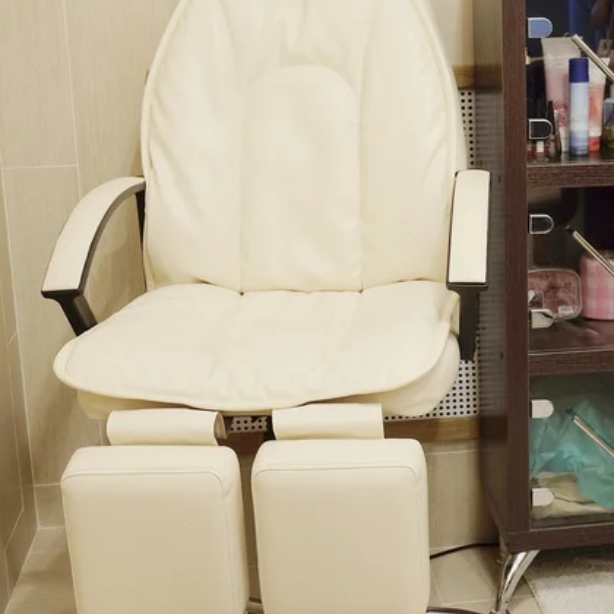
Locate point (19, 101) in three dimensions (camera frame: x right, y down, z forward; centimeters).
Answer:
(-55, -39, 222)

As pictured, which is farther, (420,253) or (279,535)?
(420,253)

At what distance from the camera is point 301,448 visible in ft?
5.09

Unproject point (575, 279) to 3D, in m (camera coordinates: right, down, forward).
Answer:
(0.50, -0.05, 2.13)

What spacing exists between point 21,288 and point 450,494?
97cm

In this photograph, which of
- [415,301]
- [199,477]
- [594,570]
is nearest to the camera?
[199,477]

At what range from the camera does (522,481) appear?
2071 millimetres

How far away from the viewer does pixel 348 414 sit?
1.57 meters

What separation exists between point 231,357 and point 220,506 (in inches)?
8.6

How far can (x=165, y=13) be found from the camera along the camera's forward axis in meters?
2.20

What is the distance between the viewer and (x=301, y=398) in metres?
1.57

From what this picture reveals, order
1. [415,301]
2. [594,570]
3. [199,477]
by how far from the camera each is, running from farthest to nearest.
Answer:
[594,570], [415,301], [199,477]

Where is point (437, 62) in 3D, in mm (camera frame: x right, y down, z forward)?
(220, -411, 1939)

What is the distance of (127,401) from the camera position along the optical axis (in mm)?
1626

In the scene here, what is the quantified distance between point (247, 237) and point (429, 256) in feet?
1.03

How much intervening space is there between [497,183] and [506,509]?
585mm

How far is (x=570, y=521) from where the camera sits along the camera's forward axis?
2.11 m

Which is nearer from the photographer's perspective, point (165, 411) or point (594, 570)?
point (165, 411)

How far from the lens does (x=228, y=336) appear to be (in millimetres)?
1739

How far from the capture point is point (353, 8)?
197cm

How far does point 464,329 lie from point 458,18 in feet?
2.62

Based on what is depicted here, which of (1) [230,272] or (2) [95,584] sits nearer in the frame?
(2) [95,584]

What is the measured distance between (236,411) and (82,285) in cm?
31
